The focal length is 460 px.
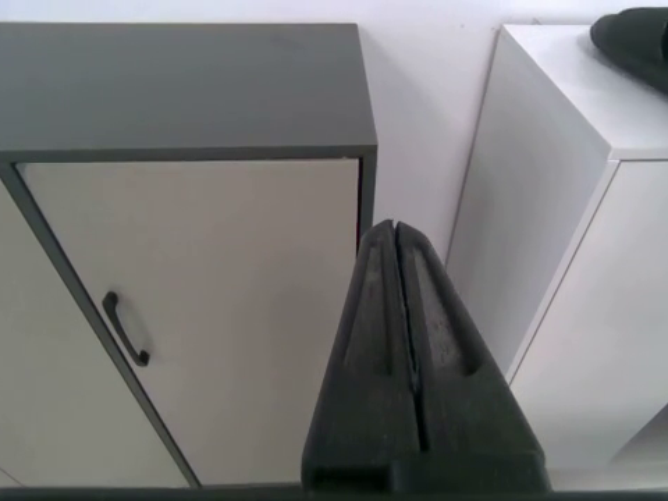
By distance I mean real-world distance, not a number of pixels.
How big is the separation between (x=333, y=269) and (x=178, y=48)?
25.5 centimetres

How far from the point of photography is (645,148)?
1.046ft

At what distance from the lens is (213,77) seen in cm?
39.2

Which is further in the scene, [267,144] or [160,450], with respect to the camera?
[160,450]

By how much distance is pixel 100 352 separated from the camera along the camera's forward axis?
17.83 inches

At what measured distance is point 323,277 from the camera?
397mm

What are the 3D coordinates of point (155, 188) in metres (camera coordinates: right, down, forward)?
(-0.127, -0.044, 0.333)

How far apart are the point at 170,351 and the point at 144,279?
100 mm

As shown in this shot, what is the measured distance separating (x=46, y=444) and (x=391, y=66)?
0.623 metres

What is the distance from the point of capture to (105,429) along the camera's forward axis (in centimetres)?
55.1

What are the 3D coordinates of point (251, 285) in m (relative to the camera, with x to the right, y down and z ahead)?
(-0.071, 0.031, 0.399)

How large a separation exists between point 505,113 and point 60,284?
47.1cm

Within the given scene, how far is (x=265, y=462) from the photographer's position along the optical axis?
0.633 metres

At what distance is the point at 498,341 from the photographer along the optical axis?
0.524m

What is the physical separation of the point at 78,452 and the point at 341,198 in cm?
50.7

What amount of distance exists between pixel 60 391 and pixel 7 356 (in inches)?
2.66

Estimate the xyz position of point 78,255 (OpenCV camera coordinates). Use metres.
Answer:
(-0.202, 0.004, 0.370)

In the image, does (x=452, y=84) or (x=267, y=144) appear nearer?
(x=267, y=144)

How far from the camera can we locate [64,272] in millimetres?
381

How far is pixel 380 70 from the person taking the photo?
1.791 ft
